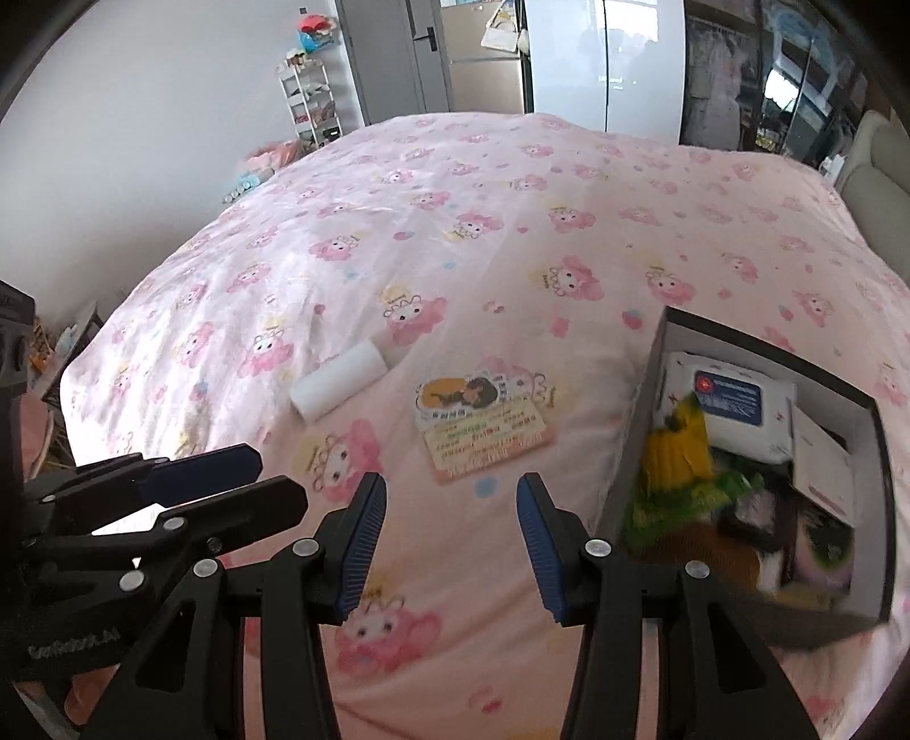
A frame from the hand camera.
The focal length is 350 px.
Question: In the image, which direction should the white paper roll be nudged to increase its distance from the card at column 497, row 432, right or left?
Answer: left

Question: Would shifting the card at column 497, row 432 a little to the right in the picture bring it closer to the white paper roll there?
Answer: no

